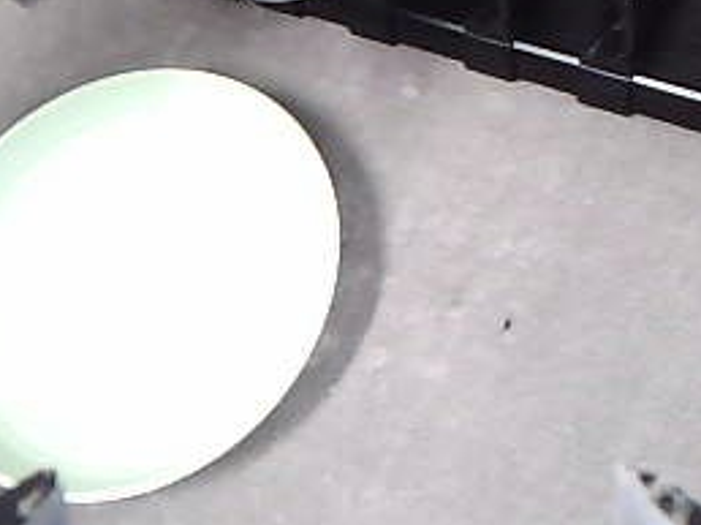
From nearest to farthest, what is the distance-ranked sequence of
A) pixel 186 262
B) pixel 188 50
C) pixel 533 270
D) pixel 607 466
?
pixel 607 466
pixel 533 270
pixel 186 262
pixel 188 50

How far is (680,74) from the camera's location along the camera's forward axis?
0.506 meters

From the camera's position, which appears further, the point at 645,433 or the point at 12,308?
the point at 12,308

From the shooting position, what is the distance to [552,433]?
0.471 meters

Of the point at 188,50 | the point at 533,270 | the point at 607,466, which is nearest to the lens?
the point at 607,466

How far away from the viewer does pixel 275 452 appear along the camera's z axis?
501 millimetres

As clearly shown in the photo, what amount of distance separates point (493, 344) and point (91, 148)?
0.711 ft

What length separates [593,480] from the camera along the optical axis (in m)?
0.460

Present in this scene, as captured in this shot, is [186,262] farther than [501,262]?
Yes

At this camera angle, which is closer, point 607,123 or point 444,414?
point 444,414

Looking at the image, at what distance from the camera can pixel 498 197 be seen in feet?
1.703

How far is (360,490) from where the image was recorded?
48.4 cm

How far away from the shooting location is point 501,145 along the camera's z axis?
52.8cm

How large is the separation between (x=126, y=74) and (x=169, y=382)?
5.78 inches

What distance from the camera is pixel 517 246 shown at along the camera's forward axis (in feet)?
1.666

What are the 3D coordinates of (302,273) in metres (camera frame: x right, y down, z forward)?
(-0.021, 0.005, 0.531)

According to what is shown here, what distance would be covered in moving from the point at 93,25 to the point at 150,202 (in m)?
0.113

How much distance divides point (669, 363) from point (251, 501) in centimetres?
17.5

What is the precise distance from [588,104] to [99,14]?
25.8 cm

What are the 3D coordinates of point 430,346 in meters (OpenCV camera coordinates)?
(0.033, 0.035, 0.501)

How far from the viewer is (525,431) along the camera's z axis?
1.558 ft

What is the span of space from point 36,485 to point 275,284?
409mm

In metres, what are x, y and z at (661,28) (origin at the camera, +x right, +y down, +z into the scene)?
(0.132, -0.099, 0.518)
